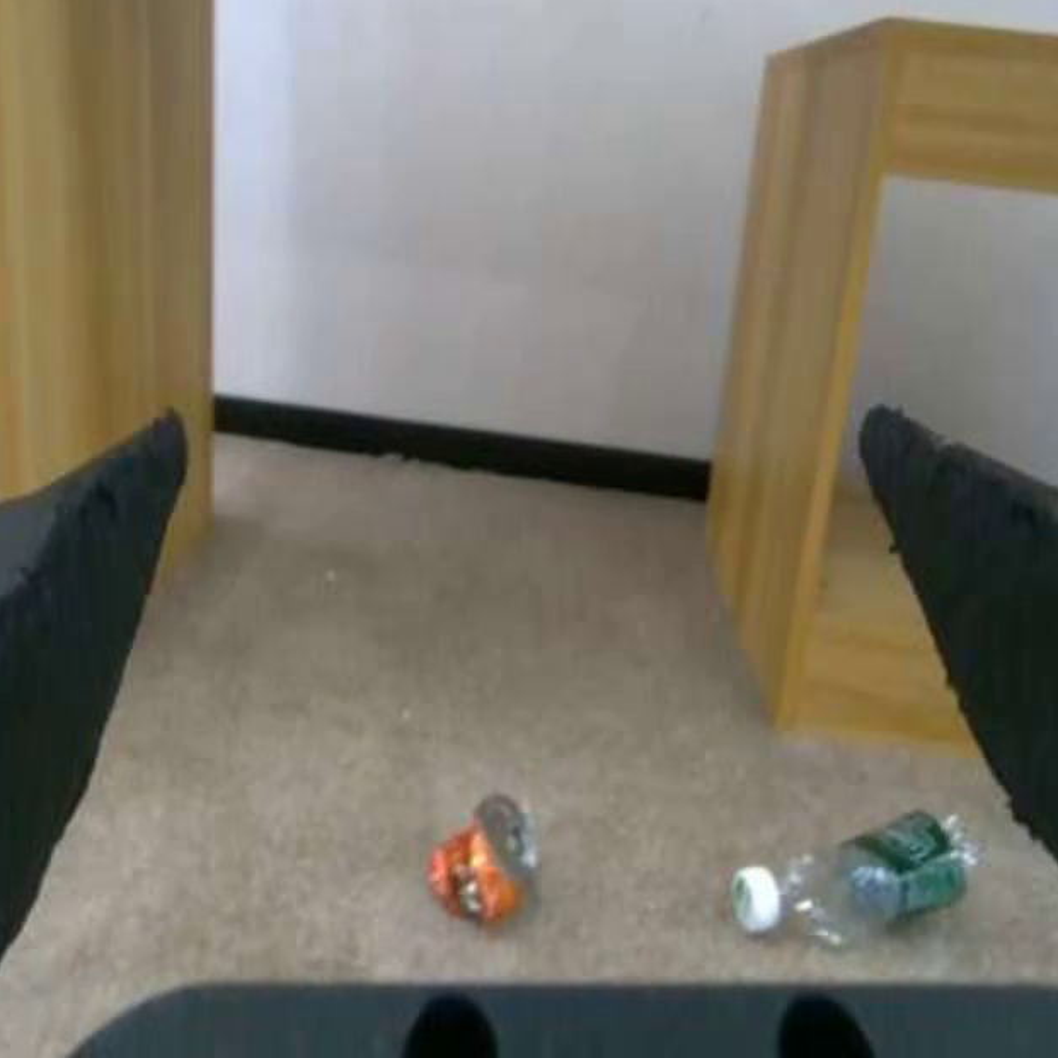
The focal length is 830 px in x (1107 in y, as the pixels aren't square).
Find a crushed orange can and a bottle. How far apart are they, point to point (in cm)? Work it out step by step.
Crushed orange can: at (479, 873), depth ≈ 53.8 cm
Bottle: at (905, 868), depth ≈ 54.2 cm
Gap across the image ≈ 28.2 cm
Depth gap = 54.2 - 53.8 = 0.4 cm
Total distance = sqrt(gap across the image^2 + depth gap^2) = sqrt(28.2^2 + 0.4^2) = 28.2 cm
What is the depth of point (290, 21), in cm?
115.5
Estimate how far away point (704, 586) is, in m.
0.983
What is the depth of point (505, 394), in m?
1.237
